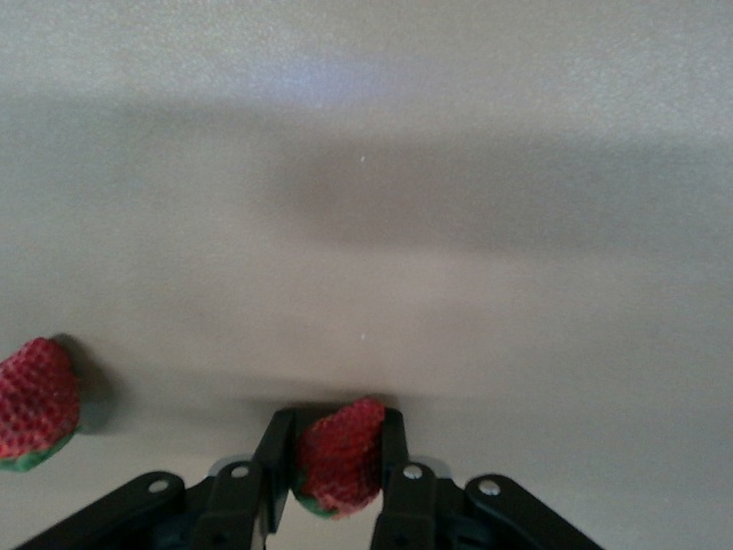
1. Which of these two is further from the camera: pixel (517, 415), pixel (392, 190)?
pixel (517, 415)
2. So how far away from us is pixel (449, 329) in this picture (mm)?
139 millimetres
3. Compute the depth of pixel (406, 144) in camera coordinates. [mm]
120 millimetres
4. farther from camera: pixel (21, 413) or pixel (645, 429)?
pixel (645, 429)
